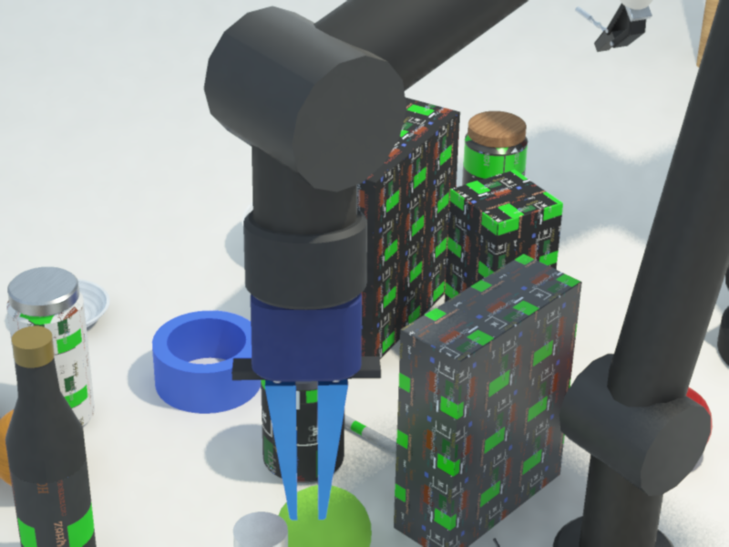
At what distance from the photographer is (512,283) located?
3.951ft

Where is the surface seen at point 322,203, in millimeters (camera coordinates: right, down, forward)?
(-23, -38, 807)

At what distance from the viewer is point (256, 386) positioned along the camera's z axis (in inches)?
55.57

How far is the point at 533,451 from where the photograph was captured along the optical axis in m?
1.263

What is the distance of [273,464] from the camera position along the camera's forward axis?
130.4 centimetres

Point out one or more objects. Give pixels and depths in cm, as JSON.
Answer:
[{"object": "bottle", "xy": [46, 451], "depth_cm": 111.5}]

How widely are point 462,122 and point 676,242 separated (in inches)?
35.54

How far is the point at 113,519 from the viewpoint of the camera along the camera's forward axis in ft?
4.146

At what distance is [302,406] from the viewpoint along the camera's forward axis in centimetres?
125.6

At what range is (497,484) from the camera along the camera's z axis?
123.6 centimetres

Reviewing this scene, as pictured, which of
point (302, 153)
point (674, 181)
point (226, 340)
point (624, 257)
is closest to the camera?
point (302, 153)

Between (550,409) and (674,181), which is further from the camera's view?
(550,409)

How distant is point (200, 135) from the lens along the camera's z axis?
1870mm

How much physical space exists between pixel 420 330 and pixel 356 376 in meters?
0.281

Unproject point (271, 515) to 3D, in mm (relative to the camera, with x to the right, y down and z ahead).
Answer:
(-52, 134, 812)

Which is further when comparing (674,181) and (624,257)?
(624,257)

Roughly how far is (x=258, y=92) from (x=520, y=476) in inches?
23.04

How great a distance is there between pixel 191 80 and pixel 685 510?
3.295ft
